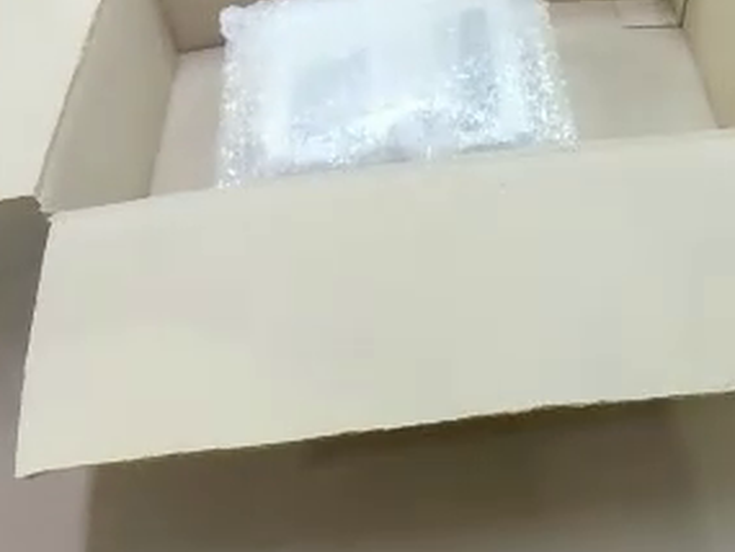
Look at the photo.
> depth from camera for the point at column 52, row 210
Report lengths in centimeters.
The point at column 52, row 210 sits 42.8 cm from the camera.
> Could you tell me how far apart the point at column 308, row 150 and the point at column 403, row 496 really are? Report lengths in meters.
The actual distance between the point at column 308, row 150 and the point at column 403, row 496 is close to 0.171 m.
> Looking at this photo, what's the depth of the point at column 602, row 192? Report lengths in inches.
The distance from the camera to the point at column 602, row 192 is 14.6 in.
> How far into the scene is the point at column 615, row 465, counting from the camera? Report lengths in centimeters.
The estimated depth of the point at column 615, row 465 from the camera is 39.9 cm.
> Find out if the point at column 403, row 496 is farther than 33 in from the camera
no
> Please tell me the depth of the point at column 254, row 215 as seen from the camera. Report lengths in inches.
Measured from the camera, the point at column 254, row 215 is 15.4 in away.
